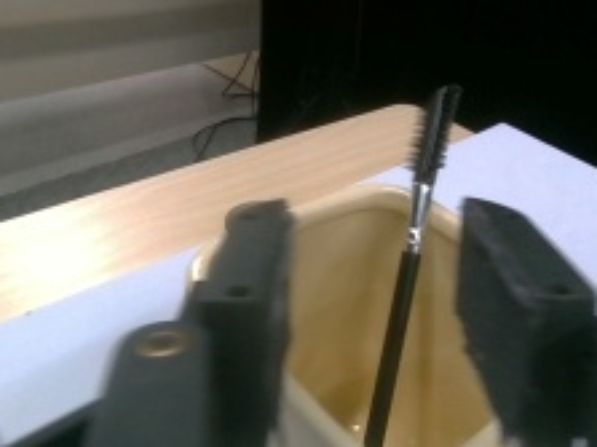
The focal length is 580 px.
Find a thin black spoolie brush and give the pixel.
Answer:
(402, 293)

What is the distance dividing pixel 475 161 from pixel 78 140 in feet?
4.64

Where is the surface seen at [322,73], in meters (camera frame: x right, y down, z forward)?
(0.056, -0.339, 1.307)

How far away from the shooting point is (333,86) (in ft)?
4.27

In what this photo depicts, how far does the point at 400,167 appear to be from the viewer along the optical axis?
0.42 meters

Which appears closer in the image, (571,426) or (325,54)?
(571,426)

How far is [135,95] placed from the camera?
5.984 feet

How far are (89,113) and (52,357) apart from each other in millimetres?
1578

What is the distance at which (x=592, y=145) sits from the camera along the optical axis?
83.7cm

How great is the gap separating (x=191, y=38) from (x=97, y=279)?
4.584 feet

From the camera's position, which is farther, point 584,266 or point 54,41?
point 54,41

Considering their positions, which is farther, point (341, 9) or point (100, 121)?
point (100, 121)

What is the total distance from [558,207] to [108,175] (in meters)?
1.42

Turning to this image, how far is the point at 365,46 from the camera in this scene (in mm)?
1154

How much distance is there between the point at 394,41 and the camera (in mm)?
1067

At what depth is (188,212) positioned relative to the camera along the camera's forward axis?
1.220 feet

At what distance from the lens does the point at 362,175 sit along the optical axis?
437mm

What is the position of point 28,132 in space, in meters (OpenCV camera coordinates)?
(-0.739, -0.250, 1.609)
